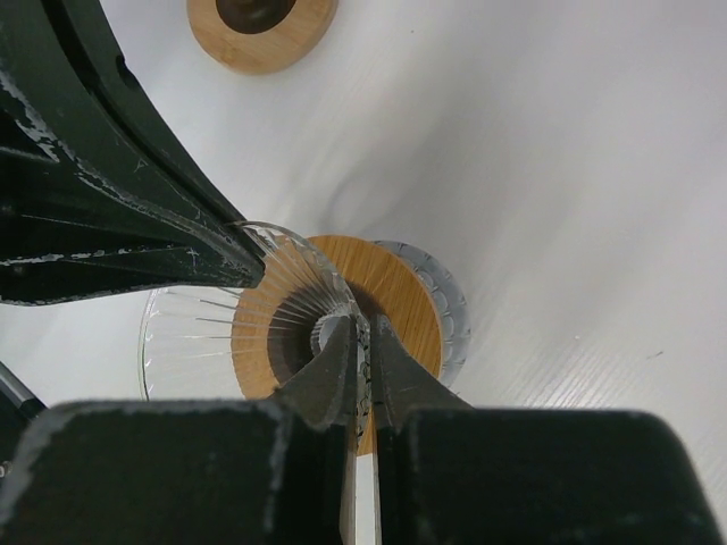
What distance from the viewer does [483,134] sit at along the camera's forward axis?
280 millimetres

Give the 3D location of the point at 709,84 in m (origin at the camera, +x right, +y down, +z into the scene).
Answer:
(0.191, -0.107, 0.247)

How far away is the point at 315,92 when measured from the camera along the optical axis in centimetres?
31.2

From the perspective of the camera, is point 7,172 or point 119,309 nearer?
point 7,172

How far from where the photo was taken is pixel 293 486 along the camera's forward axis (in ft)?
0.12

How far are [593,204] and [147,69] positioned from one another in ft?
1.13

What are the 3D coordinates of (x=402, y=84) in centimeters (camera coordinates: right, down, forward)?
(2.3, -12.7, 29.5)

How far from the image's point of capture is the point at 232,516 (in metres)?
0.03

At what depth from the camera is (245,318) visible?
191mm

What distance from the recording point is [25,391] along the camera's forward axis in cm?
38.0

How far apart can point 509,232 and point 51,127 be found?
239mm

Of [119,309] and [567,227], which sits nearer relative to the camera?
[567,227]

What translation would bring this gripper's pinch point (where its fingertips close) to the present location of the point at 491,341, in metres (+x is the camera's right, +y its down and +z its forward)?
(0.077, 0.024, 0.126)

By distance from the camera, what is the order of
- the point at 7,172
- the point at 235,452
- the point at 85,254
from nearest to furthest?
the point at 235,452 < the point at 7,172 < the point at 85,254

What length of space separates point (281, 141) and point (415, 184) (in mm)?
104

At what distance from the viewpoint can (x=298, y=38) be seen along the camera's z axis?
30.8cm

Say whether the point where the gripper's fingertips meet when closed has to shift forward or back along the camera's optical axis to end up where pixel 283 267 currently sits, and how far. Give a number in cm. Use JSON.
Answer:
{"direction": "forward", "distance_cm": 2.9}

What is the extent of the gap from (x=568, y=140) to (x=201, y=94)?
10.41 inches

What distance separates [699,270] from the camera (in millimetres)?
246

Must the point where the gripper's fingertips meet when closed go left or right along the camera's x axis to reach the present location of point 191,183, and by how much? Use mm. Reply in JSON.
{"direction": "left", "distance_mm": 54}

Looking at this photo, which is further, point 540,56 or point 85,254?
point 540,56

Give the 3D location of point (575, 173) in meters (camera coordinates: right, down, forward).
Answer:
(0.124, -0.061, 0.265)

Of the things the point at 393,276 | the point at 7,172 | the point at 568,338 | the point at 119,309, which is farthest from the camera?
the point at 119,309

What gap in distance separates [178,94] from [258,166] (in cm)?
9.3

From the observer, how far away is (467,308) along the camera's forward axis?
280 mm

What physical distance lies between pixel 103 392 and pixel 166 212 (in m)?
0.30

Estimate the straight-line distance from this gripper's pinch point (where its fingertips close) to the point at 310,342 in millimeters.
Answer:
58
